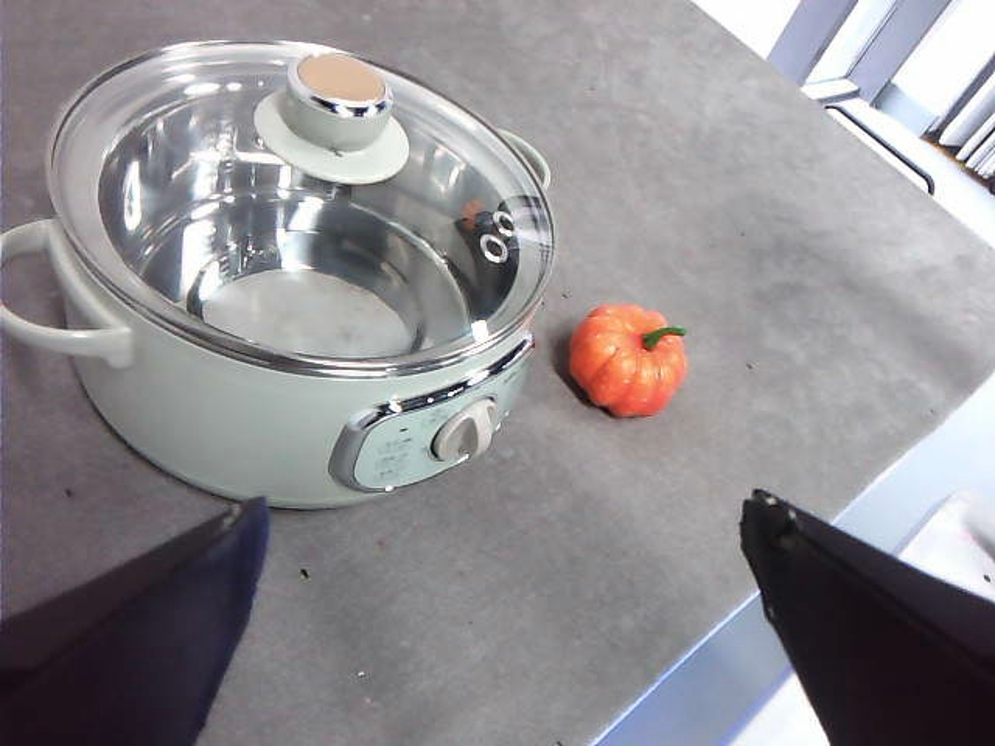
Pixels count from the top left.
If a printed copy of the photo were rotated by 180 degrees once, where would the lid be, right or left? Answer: right
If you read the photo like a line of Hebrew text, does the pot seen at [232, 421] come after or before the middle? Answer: after
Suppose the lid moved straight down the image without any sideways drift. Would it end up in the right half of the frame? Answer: no
